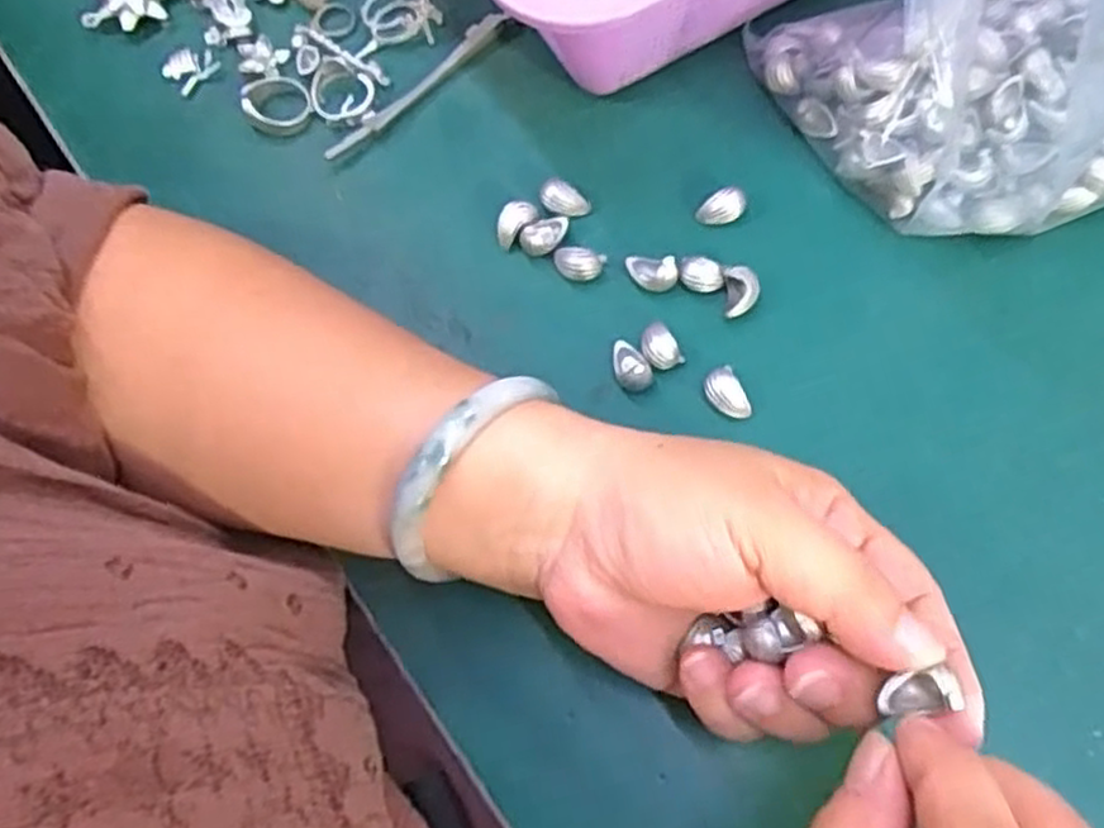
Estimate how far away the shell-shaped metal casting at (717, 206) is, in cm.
34.6
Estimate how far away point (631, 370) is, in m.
0.318
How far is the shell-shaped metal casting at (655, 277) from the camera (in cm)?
33.4
